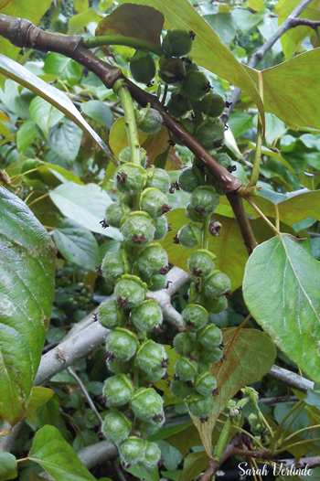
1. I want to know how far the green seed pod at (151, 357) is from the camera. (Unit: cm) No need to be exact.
I'd say 16 centimetres.
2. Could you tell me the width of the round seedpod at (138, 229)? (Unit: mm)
Probably around 11 millimetres.
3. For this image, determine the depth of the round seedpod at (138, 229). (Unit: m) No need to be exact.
It's about 0.16 metres away.
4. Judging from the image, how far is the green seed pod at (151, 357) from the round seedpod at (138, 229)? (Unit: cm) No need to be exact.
Somewhere around 4 centimetres.
